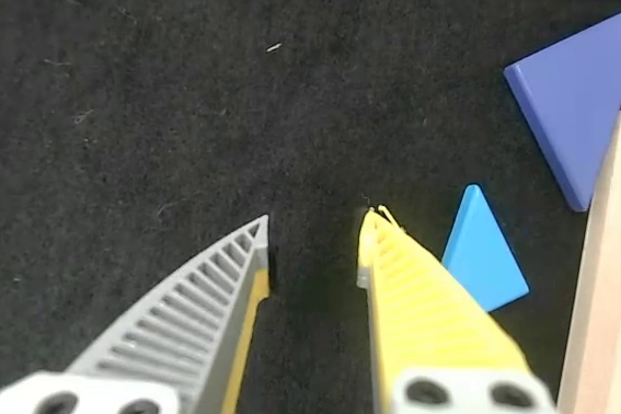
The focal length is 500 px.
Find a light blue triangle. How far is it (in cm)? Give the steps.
Pixel: (482, 253)
Edges: (456, 216), (501, 306)
Span in pixels = sqrt((501 - 456)^2 + (306 - 216)^2) = 101 px
True span: about 2.8 cm
Depth = focal length * true span / span in pixels = 500 * 2.8 / 101 = 13.9 cm
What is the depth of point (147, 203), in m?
0.152
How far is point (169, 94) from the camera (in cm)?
15.3
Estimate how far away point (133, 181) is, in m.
0.152
